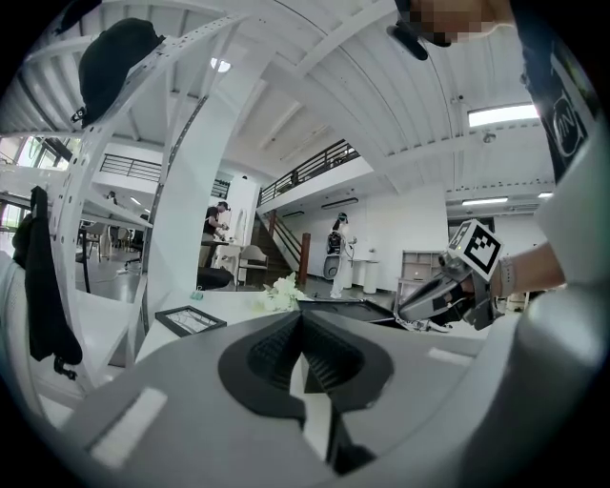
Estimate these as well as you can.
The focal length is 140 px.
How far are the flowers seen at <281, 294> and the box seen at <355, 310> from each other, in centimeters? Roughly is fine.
26
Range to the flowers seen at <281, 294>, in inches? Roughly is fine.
19
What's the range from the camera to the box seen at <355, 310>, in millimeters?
365
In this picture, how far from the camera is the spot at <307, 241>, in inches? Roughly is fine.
140
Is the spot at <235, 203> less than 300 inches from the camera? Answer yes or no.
yes
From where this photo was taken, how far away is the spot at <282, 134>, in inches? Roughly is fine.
171
